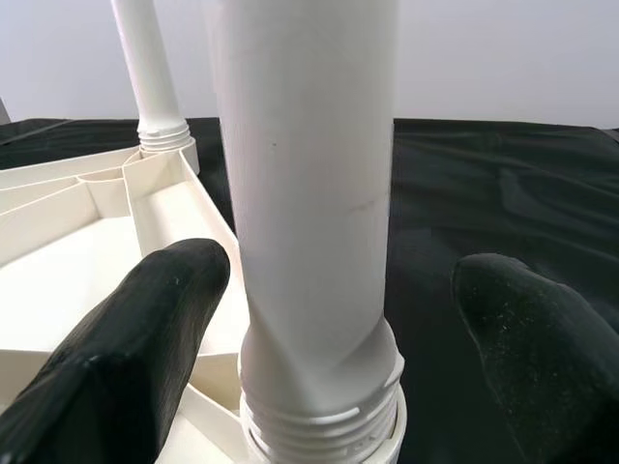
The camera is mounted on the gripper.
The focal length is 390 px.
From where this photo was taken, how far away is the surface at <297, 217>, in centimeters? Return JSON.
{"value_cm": 7.6}

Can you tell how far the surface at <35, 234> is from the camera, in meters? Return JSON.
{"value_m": 0.332}

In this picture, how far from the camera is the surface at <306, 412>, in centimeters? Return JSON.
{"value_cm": 9.1}

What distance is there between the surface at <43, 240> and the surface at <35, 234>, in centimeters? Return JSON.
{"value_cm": 0.9}

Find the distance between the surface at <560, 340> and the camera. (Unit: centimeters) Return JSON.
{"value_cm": 6.4}

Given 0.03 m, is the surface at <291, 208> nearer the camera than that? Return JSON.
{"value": false}

